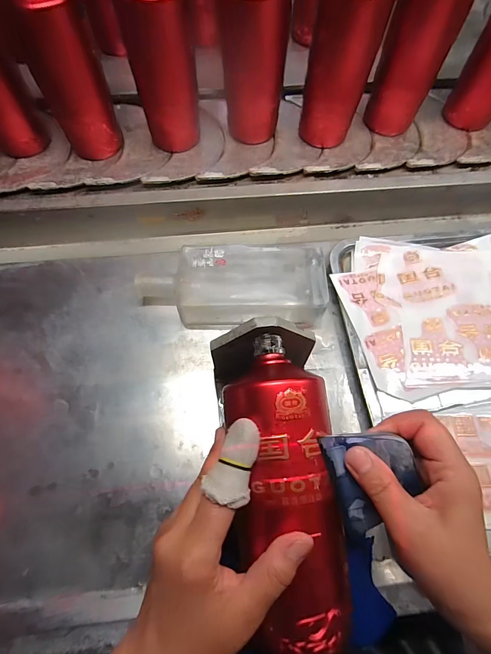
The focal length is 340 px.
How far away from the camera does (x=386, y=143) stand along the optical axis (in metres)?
0.528

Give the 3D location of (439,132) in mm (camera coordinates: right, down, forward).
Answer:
(307, -308, 543)

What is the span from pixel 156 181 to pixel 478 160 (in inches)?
18.60

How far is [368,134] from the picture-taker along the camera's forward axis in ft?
1.778

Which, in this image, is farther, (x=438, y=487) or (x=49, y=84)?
(x=49, y=84)

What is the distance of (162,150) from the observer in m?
0.520

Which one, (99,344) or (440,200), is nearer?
(99,344)

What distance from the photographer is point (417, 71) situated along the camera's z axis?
0.463m

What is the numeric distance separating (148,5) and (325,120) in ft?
0.831

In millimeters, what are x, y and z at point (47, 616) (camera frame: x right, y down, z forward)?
(-174, 254, 288)

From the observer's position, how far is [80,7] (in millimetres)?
380

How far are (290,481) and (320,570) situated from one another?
68 mm

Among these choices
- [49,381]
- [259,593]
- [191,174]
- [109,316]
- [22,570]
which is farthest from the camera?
[191,174]

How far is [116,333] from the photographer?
41.2 cm

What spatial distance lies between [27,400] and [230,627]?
0.317 metres

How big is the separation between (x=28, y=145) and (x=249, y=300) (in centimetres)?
41.7

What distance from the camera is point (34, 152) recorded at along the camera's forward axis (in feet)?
1.677

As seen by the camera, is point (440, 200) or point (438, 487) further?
point (440, 200)

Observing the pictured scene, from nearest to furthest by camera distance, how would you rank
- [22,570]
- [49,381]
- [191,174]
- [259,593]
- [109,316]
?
[259,593] → [22,570] → [49,381] → [109,316] → [191,174]

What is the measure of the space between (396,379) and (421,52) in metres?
0.423

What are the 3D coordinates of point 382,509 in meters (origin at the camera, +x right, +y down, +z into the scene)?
(0.088, 0.117, 0.215)

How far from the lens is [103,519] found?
323 mm

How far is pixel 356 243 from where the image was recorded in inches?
18.17
